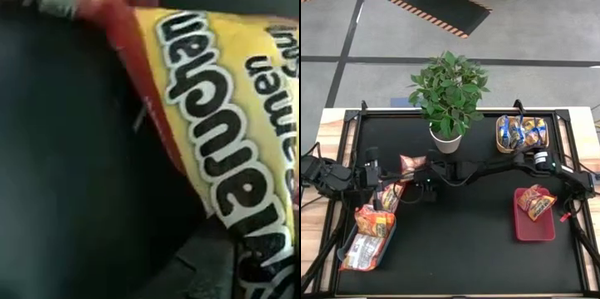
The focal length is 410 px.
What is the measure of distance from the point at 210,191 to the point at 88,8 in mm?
85

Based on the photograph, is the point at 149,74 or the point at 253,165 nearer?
the point at 253,165

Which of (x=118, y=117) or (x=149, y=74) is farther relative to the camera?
(x=118, y=117)

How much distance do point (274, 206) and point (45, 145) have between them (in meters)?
0.084

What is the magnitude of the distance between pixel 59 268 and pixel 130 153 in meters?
0.043

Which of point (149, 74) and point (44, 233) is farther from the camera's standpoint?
point (44, 233)

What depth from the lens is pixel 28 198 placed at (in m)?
0.137

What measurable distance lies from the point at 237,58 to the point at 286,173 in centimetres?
3.2

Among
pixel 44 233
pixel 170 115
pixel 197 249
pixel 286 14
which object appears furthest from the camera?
pixel 286 14

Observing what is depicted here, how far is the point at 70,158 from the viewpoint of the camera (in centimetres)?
14.1

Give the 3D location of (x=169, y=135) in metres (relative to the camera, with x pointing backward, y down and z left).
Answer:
(-0.099, -0.003, -0.005)

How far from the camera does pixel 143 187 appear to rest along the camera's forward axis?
0.140 metres

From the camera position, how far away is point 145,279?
13.4 centimetres

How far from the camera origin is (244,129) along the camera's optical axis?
0.089 meters

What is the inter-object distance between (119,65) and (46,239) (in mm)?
64

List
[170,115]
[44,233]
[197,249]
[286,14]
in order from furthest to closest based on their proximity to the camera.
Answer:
[286,14]
[44,233]
[170,115]
[197,249]

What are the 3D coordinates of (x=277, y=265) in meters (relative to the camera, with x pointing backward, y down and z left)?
(-0.079, 0.023, -0.026)

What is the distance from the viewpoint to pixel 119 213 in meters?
0.139

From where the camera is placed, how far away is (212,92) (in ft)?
0.316

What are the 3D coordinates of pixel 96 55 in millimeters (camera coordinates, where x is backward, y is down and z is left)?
(-152, -33, 18)

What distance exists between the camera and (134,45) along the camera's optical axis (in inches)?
4.61

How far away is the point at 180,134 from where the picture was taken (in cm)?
9.7

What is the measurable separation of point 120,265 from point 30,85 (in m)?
0.067
